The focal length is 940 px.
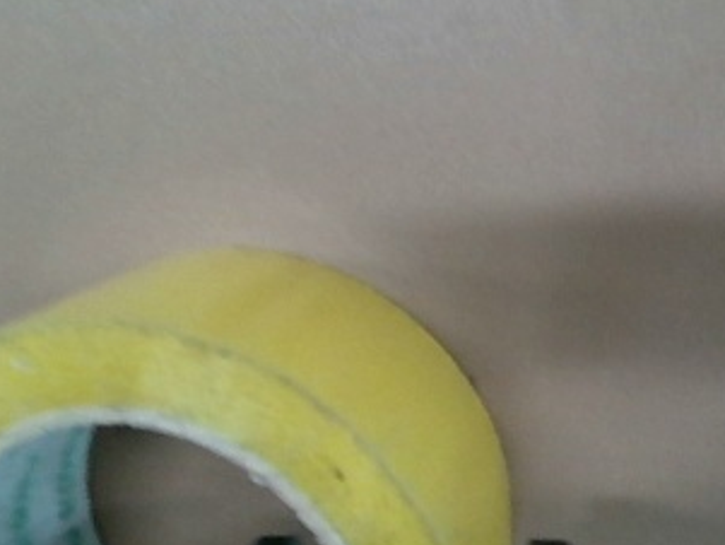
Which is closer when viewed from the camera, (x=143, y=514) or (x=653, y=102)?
(x=653, y=102)

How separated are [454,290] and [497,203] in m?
0.020

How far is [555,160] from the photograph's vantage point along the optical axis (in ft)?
0.565

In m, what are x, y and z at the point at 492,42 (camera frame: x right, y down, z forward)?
(0.024, -0.043, 0.171)

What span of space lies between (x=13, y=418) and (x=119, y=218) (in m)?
0.062

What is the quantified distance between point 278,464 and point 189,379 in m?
0.018

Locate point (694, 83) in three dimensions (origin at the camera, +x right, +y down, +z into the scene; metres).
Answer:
(0.060, -0.034, 0.162)

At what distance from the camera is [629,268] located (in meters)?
0.173

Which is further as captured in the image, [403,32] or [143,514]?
[143,514]

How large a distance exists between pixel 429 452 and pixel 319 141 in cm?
6.7

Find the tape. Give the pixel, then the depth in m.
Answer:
(304, 336), 0.154 m

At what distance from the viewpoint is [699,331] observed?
171mm

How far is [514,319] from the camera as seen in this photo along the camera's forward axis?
18.2 centimetres

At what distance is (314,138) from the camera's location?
0.185m

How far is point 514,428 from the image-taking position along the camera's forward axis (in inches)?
7.35

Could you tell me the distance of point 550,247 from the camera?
17.6cm

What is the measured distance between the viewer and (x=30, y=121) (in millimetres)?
202
